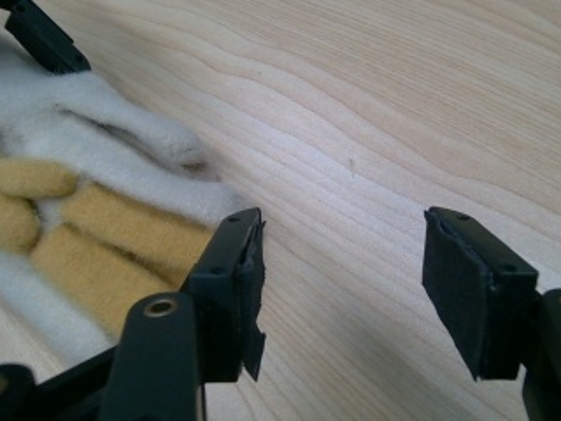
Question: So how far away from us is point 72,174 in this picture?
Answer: 0.146 metres

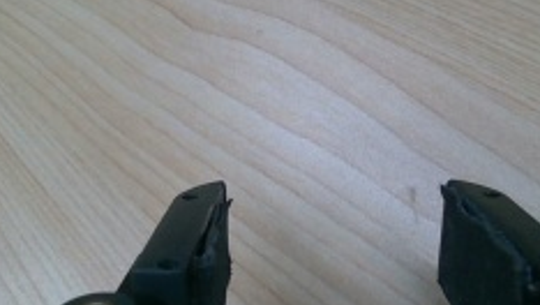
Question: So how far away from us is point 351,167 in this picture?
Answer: 0.135 metres

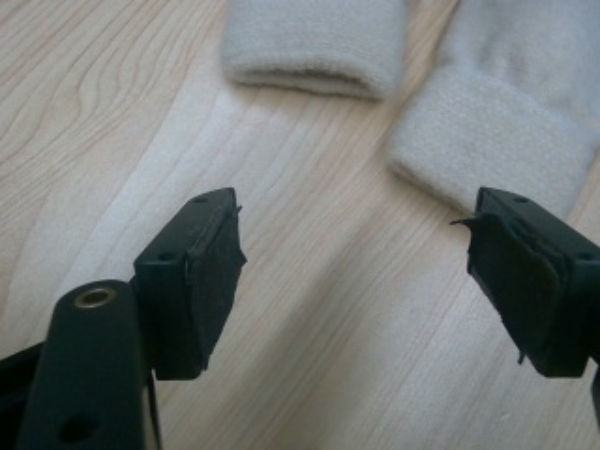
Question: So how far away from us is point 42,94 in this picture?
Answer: 0.174 metres

